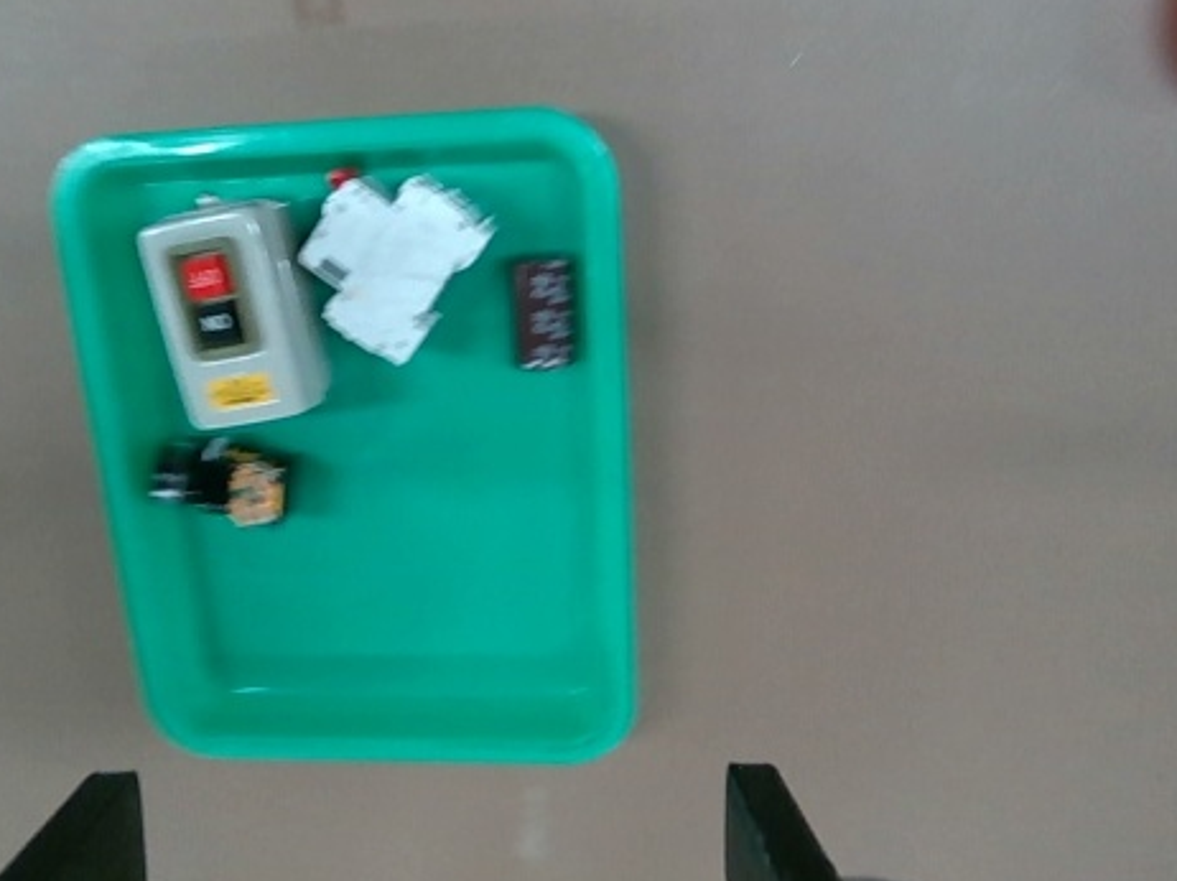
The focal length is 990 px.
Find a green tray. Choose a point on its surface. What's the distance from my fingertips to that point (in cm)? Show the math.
Where the fingertips would meet: pixel (440, 786), depth ≈ 16.4 cm
Green tray: pixel (434, 607), depth ≈ 53.1 cm
Forward = object depth − fingertip depth = 53.1 − 16.4 = 36.7 cm
Right of the fingertips ≈ -2.6 cm
Down from the fingertips ≈ 4.2 cm
Total distance = √(forward² + right² + down²) = √(36.7² + (-2.6)² + 4.2²) = 37.0 cm
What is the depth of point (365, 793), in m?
0.577
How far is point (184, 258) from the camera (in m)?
0.432
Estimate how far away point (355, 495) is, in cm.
51.6
